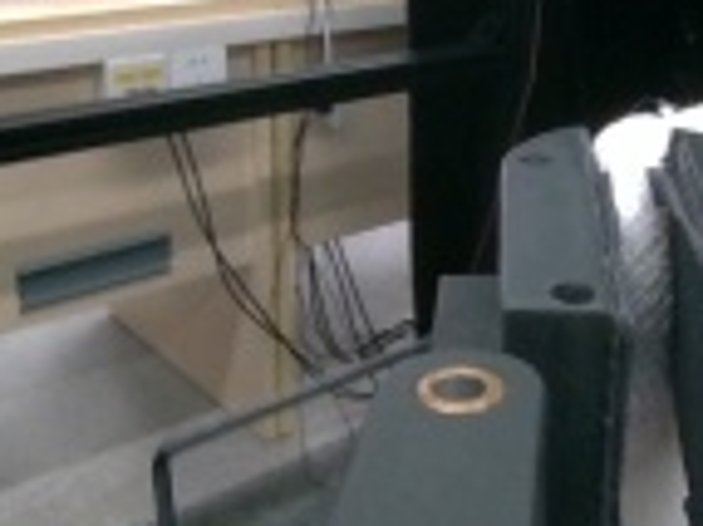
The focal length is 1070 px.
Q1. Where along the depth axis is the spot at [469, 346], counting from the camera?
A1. 8.7 centimetres.

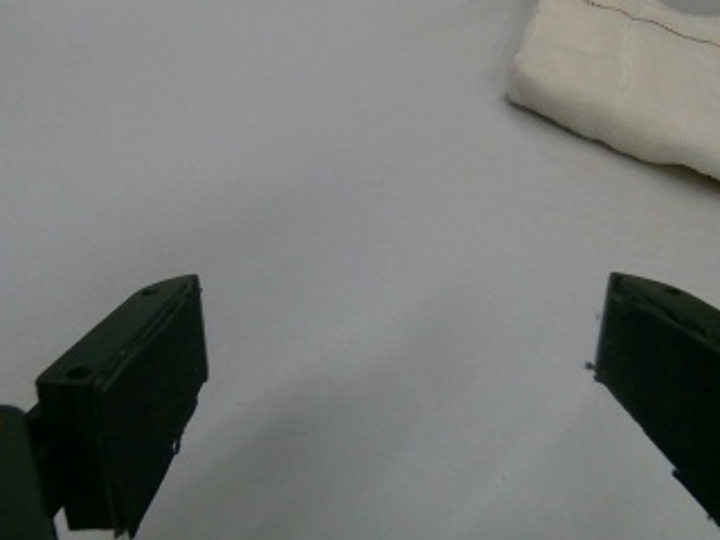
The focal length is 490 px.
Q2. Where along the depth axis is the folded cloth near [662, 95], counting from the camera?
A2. 21.5 centimetres.

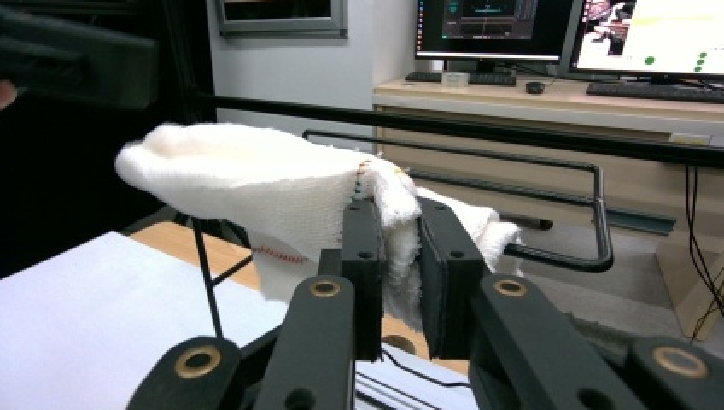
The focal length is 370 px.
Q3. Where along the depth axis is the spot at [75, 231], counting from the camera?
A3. 146.1 centimetres.

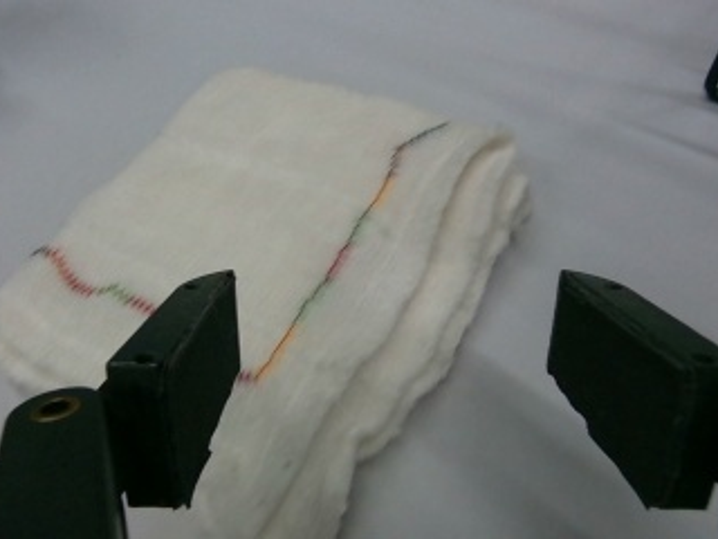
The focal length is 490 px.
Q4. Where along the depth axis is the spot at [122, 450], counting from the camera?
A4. 6.5 centimetres.

